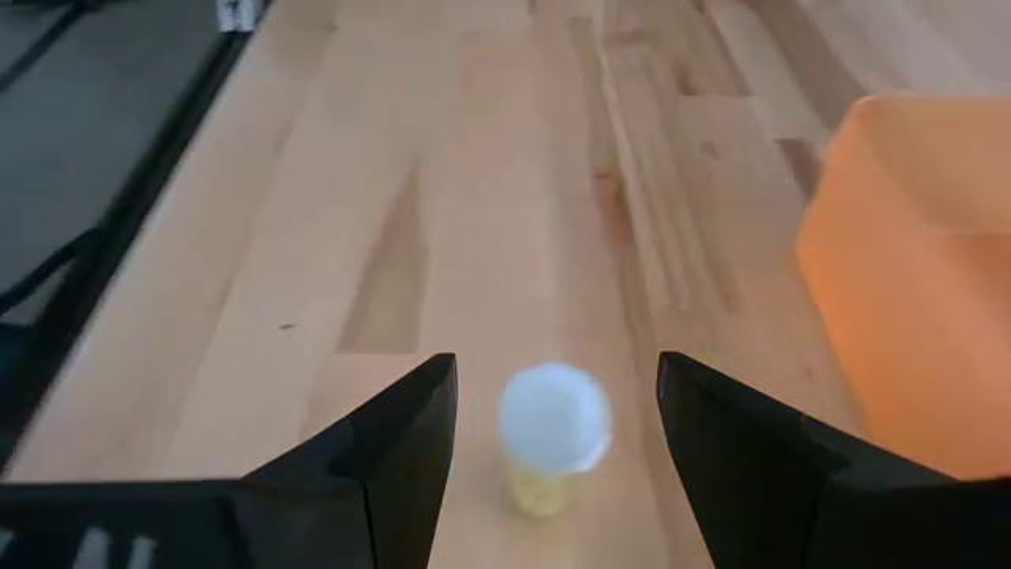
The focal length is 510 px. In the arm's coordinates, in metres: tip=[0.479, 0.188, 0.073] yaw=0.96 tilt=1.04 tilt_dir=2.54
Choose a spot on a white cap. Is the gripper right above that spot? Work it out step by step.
White cap: pixel (555, 418)
Where the gripper would land: (559, 404)
Gap right in the image ~ -0.001 m
Gap up in the image ~ -0.003 m
Image right, in the arm's axes = (cos(yaw), sin(yaw)) = (cos(0.96), sin(0.96)) = (0.574, 0.819)
Image up, in the arm's axes = (-sin(yaw), cos(yaw)) = (-0.819, 0.574)
Move = gap right * image right + gap up * image up = -0.001 * (0.574, 0.819) + (-0.003) * (-0.819, 0.574) = (0.002, -0.003) m
New position = tip + move = (0.479, 0.188) + (0.002, -0.003) = (0.481, 0.185) m
Length of the move = sqrt(0.002**2 + (-0.003)**2) = 0.004 m
Lined up (within 0.02 m)? 0.004 < 0.02, so yes
